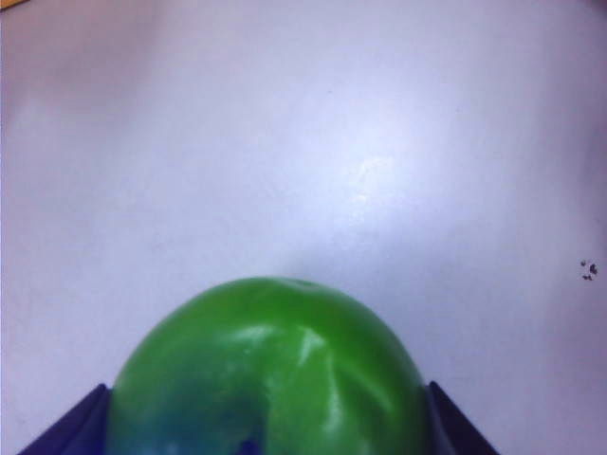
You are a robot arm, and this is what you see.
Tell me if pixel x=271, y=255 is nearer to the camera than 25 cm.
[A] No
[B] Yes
[B]
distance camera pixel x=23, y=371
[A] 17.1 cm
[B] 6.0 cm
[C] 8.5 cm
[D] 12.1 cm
[A]
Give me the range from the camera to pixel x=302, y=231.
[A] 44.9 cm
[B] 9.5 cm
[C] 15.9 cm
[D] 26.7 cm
[C]
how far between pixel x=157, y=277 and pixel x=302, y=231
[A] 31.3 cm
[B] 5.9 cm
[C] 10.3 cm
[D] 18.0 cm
[B]
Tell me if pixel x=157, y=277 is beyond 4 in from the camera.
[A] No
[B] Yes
[B]
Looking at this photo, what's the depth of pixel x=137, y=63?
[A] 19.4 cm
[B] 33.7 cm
[A]
